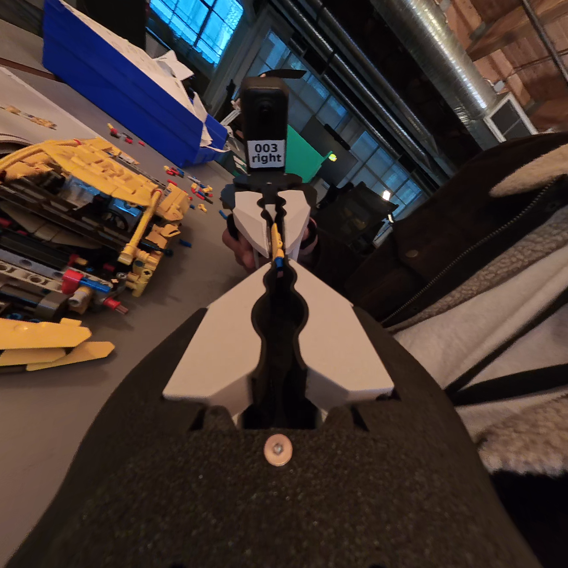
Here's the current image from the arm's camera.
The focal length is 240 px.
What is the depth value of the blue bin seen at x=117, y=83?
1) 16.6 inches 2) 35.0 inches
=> 1
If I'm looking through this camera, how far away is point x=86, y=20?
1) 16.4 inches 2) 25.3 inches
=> 1
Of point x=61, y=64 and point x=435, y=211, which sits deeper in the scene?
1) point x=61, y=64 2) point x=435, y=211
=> 1
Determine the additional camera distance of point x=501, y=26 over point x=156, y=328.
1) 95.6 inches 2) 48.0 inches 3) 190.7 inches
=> 1
